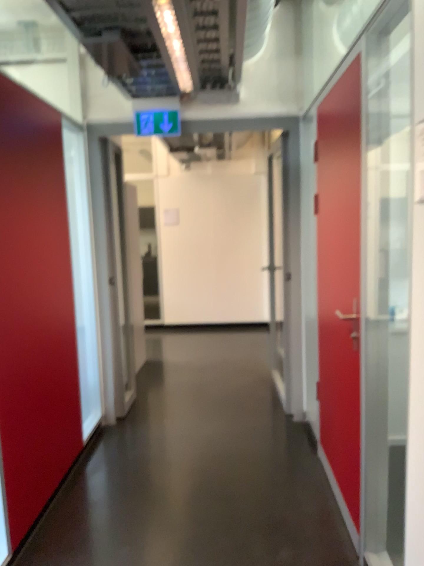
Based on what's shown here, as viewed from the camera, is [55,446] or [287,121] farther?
[287,121]

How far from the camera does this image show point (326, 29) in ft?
10.3

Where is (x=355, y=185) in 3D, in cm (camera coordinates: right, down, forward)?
(57, -38, 192)

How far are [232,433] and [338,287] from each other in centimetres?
154

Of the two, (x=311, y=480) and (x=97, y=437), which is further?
(x=97, y=437)

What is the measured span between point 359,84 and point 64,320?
6.55 ft

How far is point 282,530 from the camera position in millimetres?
2254

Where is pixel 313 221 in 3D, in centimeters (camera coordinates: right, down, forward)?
(62, -37, 291)

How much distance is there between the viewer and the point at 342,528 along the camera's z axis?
2238 mm

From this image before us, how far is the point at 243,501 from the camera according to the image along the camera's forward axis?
2500 millimetres

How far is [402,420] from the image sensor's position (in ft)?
6.22

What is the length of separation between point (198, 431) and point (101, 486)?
87 centimetres

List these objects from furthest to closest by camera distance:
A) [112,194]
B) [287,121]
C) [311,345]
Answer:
1. [112,194]
2. [287,121]
3. [311,345]

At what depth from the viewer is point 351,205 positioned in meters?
2.01

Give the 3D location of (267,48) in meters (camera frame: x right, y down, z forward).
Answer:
(0.36, -1.56, 3.20)

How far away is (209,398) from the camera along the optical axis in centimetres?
402

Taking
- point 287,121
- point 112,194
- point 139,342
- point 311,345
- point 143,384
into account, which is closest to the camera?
point 311,345

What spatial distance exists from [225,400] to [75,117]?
2.46 m

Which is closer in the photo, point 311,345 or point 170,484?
point 170,484

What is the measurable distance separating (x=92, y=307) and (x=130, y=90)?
5.05 feet

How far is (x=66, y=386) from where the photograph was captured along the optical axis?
110 inches

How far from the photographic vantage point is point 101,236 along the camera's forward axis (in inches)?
141

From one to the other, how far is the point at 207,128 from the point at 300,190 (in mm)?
786
